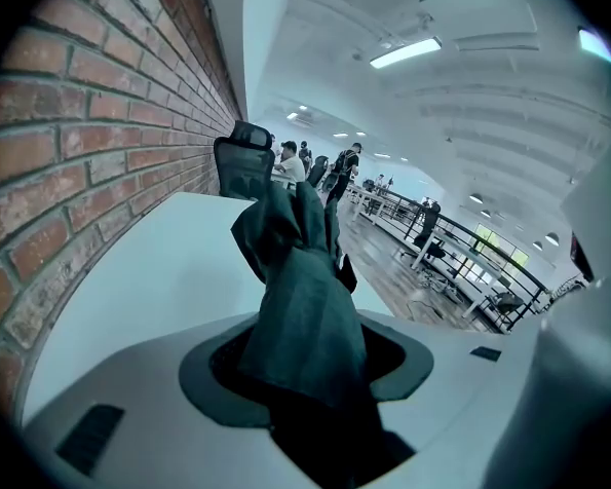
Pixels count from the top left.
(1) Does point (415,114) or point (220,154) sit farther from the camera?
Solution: Point (415,114).
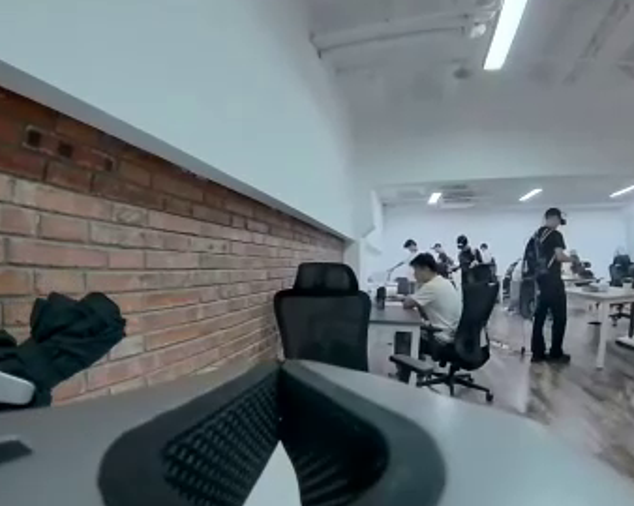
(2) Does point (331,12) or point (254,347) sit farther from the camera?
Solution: Point (331,12).
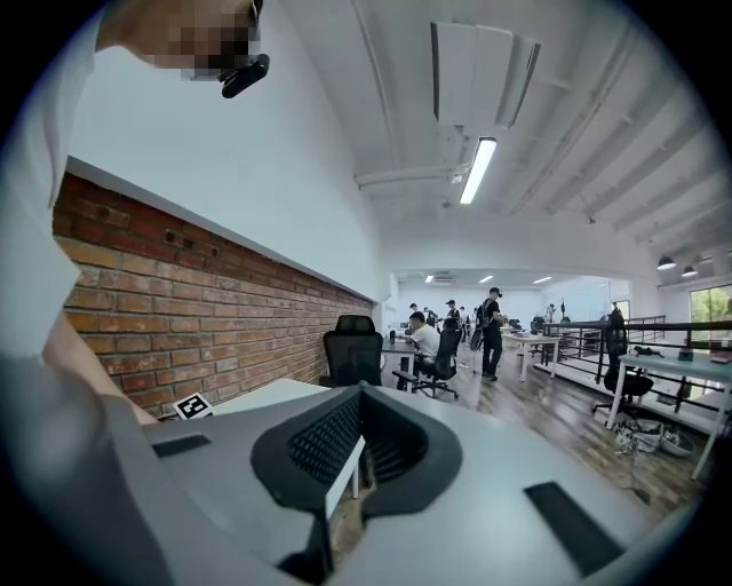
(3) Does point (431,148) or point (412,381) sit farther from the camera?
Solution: Point (431,148).
